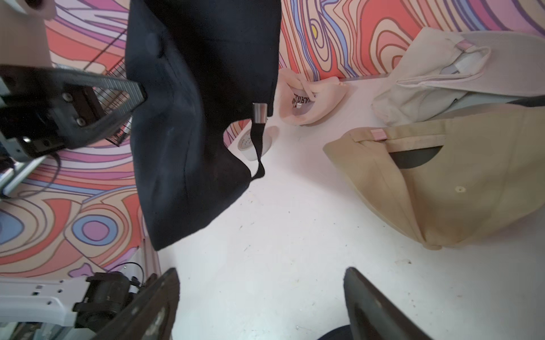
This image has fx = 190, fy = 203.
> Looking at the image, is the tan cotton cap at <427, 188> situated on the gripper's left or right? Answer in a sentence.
To line up with the tan cotton cap at <427, 188>, the gripper must shift right.
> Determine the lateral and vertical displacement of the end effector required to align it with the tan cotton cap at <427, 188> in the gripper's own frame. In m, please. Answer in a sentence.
Aligning the claw with the tan cotton cap at <427, 188> in the gripper frame takes 0.208 m to the right and 0.041 m down.
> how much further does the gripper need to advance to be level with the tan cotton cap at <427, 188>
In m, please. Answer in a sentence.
The remaining forward travel before the fingers are even with the tan cotton cap at <427, 188> is 0.147 m.
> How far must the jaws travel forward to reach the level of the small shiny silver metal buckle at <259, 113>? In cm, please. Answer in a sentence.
Along the gripper's pointing direction, the small shiny silver metal buckle at <259, 113> lies ahead of the fingertips by 13.0 cm.
